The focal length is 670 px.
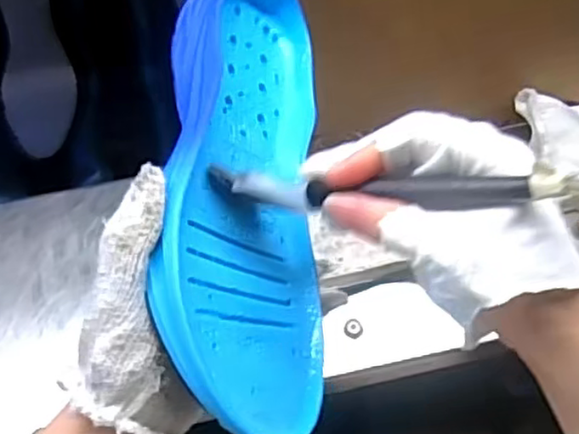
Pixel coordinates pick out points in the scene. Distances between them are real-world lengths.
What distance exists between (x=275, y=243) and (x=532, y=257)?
0.461ft

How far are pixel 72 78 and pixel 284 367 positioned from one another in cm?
52.5

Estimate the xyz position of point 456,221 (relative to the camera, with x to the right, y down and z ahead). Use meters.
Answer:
(0.068, 0.002, 0.276)

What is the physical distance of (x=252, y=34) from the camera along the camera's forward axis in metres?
0.404

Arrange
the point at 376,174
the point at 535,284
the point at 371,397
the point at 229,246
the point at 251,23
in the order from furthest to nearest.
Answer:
the point at 371,397, the point at 251,23, the point at 229,246, the point at 376,174, the point at 535,284

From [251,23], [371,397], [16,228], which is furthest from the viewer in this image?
[371,397]

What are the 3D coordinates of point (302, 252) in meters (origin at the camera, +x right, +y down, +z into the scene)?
(0.007, 0.020, 0.368)

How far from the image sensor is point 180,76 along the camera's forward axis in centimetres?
36.2

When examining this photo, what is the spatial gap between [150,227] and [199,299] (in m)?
0.042

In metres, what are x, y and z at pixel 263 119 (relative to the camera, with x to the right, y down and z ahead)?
(-0.015, -0.056, 0.383)

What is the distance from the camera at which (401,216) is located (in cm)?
28.4

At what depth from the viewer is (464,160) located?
11.18 inches

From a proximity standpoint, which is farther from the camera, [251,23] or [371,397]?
[371,397]

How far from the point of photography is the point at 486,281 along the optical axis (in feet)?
0.859

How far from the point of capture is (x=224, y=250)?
338mm

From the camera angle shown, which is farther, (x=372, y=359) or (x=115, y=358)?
(x=372, y=359)

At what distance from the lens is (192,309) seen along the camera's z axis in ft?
1.003

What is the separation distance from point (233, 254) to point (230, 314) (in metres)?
0.033

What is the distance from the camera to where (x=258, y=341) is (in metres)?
0.330

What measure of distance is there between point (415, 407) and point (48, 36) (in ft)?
2.110

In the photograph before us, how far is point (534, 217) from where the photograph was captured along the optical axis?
0.274 m

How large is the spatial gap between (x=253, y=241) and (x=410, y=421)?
0.617 metres

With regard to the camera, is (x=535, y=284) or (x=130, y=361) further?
(x=130, y=361)
